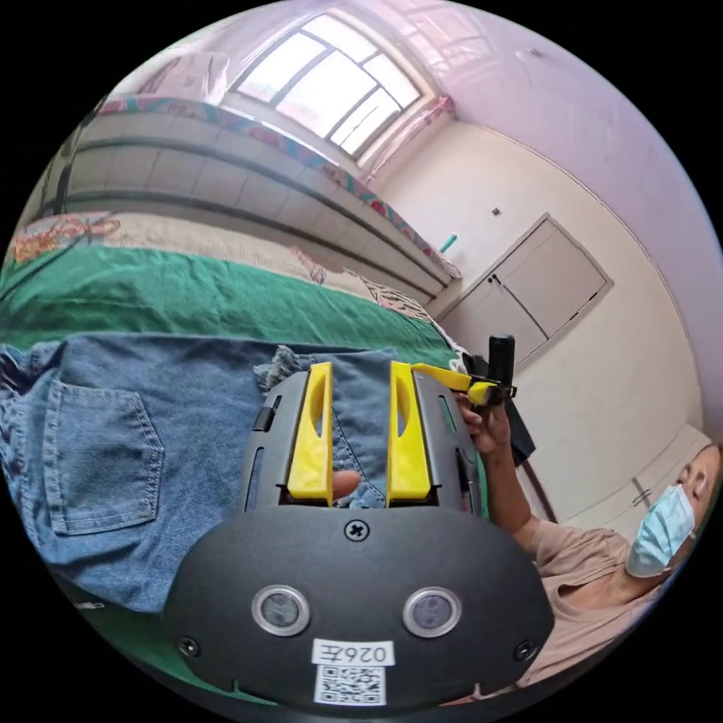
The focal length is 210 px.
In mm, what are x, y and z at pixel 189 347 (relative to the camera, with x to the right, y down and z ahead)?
(-224, -20, 224)

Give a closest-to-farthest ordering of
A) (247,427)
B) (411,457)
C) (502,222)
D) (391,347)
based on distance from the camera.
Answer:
(411,457), (247,427), (391,347), (502,222)

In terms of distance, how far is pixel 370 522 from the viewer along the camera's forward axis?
0.046 m

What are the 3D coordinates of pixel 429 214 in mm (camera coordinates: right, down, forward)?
(947, -2072, 2502)

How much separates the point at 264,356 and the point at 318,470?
270mm

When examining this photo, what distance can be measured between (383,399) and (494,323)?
241.6 cm

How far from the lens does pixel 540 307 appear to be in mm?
1855

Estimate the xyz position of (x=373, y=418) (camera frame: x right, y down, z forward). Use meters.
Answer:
(0.022, 0.101, 0.372)

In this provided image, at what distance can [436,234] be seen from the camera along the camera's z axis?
8.180 feet

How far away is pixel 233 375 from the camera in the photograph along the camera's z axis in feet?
0.816

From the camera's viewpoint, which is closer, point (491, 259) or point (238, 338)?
point (238, 338)

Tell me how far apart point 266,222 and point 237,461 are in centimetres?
115.4

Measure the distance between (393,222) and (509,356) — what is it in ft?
4.604

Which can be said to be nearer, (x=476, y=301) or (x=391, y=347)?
(x=391, y=347)

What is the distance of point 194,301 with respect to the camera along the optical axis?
0.889ft

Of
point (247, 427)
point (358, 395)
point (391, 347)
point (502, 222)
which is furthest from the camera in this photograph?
point (502, 222)

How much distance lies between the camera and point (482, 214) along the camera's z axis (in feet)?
6.904

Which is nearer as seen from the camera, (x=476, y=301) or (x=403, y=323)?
(x=403, y=323)

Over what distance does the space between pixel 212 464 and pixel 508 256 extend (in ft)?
9.694

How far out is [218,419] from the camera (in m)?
0.202

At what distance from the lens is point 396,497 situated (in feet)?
0.198

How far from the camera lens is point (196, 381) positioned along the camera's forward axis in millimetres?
210

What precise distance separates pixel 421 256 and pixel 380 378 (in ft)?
5.756
